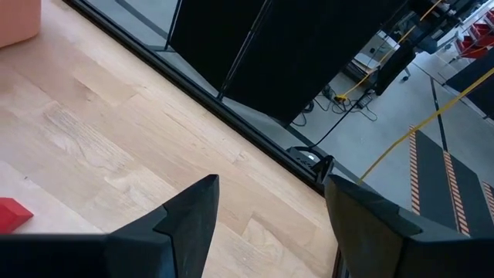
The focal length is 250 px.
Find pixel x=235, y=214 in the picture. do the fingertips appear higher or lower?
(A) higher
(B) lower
A
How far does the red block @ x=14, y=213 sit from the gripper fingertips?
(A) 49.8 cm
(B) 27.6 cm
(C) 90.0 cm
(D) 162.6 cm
B
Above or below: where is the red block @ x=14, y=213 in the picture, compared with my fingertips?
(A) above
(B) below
B
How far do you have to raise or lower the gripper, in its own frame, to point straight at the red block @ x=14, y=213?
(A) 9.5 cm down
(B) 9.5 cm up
A
